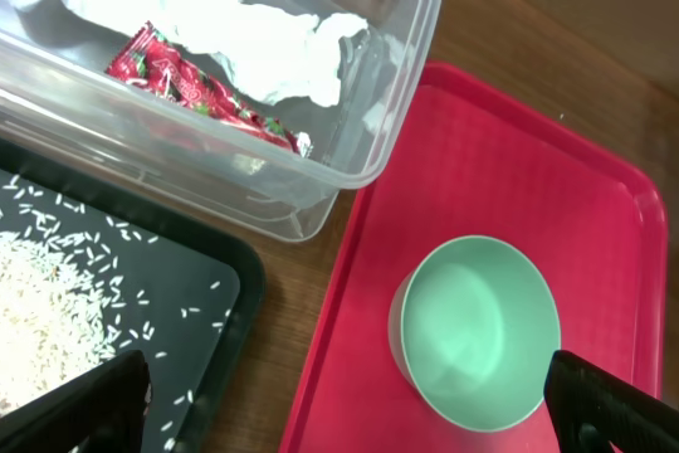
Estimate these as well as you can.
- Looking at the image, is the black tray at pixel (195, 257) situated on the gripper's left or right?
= left
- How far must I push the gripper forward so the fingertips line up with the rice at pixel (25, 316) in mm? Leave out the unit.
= 102
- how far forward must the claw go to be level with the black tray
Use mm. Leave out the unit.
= 148
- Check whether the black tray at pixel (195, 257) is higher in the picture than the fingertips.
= yes
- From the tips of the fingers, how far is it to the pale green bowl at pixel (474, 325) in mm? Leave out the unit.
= 233
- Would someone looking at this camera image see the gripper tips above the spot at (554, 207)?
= no
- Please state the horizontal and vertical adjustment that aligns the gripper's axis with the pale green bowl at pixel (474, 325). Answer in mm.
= right by 92, down by 128
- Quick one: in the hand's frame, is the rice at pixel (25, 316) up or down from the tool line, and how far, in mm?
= down by 66
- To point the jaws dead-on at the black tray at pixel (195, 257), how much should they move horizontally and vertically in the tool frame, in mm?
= left by 97, down by 56
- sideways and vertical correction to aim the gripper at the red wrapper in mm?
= left by 126, up by 53
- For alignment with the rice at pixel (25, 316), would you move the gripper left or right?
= left
